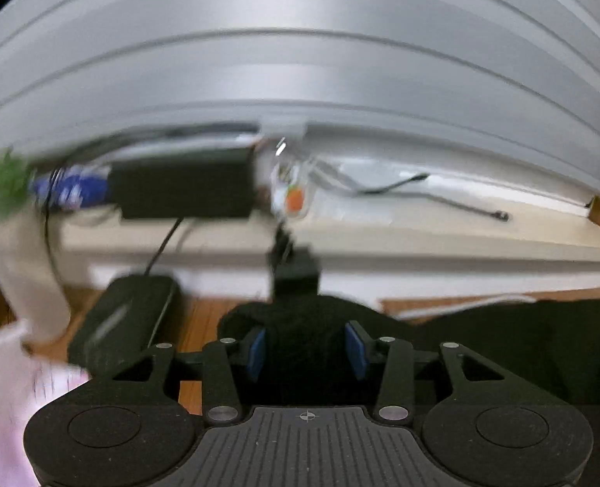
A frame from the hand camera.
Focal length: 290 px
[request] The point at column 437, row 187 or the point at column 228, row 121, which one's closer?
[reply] The point at column 228, row 121
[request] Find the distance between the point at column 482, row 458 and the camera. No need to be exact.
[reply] 4 cm
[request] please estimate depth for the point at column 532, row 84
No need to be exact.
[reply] 26 cm
